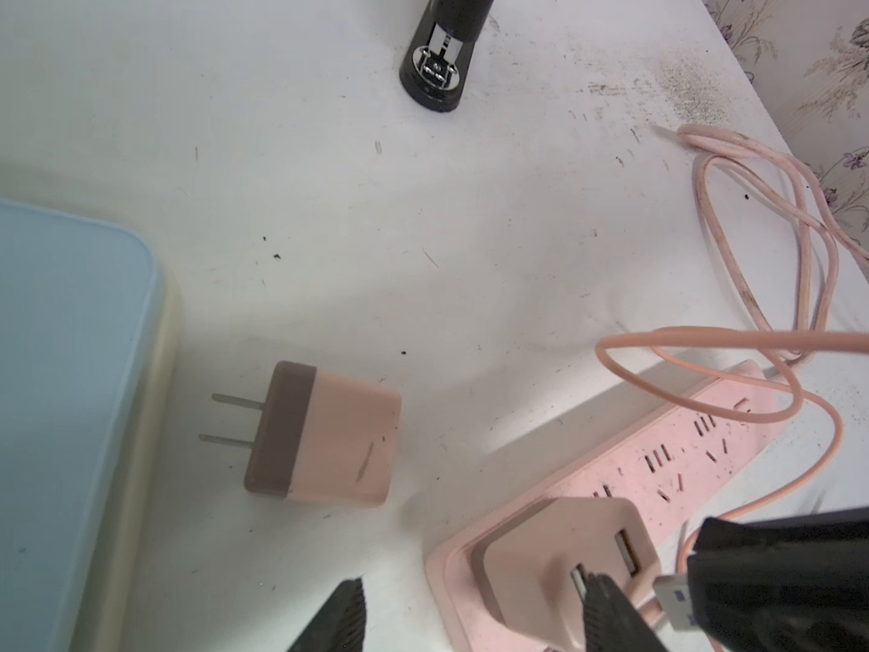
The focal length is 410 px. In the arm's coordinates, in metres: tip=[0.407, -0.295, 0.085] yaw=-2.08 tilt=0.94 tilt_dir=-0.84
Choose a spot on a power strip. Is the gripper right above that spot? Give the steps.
Power strip: at (629, 472)
Spot straight below the gripper: (399, 580)
Gap right in the image ≈ 0.094 m
Gap up in the image ≈ 0.040 m
Image right, in the arm's axes = (cos(yaw), sin(yaw)) = (cos(-2.08), sin(-2.08)) = (-0.487, -0.873)
Image up, in the arm's axes = (-sin(yaw), cos(yaw)) = (0.873, -0.487)
Move = gap right * image right + gap up * image up = 0.094 * (-0.487, -0.873) + 0.040 * (0.873, -0.487) = (-0.011, -0.102) m
Goal = tip + move = (0.407, -0.295) + (-0.011, -0.102) = (0.396, -0.397) m
Length of the move = sqrt((-0.011)^2 + (-0.102)^2) = 0.103 m
Lined up (within 0.02 m)? 0.103 >= 0.02, so no
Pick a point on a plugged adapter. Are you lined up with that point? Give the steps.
Plugged adapter: at (540, 576)
Spot straight below the gripper: (399, 580)
Gap right in the image ≈ 0.020 m
Gap up in the image ≈ 0.003 m
Image right, in the arm's axes = (cos(yaw), sin(yaw)) = (cos(-2.08), sin(-2.08)) = (-0.487, -0.873)
Image up, in the arm's axes = (-sin(yaw), cos(yaw)) = (0.873, -0.487)
Move = gap right * image right + gap up * image up = 0.020 * (-0.487, -0.873) + 0.003 * (0.873, -0.487) = (-0.007, -0.019) m
Goal = tip + move = (0.407, -0.295) + (-0.007, -0.019) = (0.400, -0.314) m
Length of the move = sqrt((-0.007)^2 + (-0.019)^2) = 0.02025 m
Lined up (within 0.02 m)? 0.02025 >= 0.02, so no
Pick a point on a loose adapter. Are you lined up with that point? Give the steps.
Loose adapter: at (330, 441)
Spot straight below the gripper: (399, 580)
Gap right in the image ≈ -0.034 m
Gap up in the image ≈ 0.041 m
Image right, in the arm's axes = (cos(yaw), sin(yaw)) = (cos(-2.08), sin(-2.08)) = (-0.487, -0.873)
Image up, in the arm's axes = (-sin(yaw), cos(yaw)) = (0.873, -0.487)
Move = gap right * image right + gap up * image up = -0.034 * (-0.487, -0.873) + 0.041 * (0.873, -0.487) = (0.052, 0.010) m
Goal = tip + move = (0.407, -0.295) + (0.052, 0.010) = (0.459, -0.285) m
Length of the move = sqrt(0.052^2 + 0.010^2) = 0.053 m
Lined up (within 0.02 m)? 0.053 >= 0.02, so no
